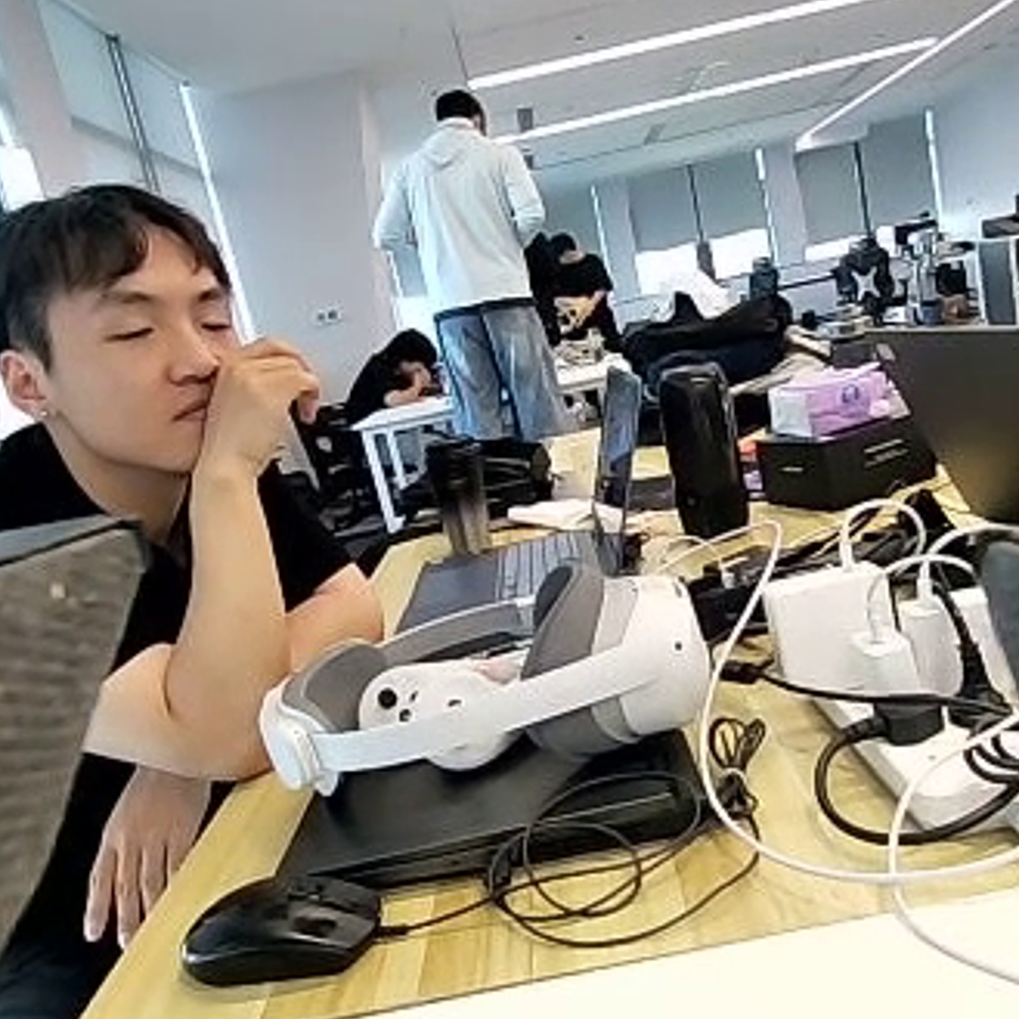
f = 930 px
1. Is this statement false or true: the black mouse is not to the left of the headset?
false
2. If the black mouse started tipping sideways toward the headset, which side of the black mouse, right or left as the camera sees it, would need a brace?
right
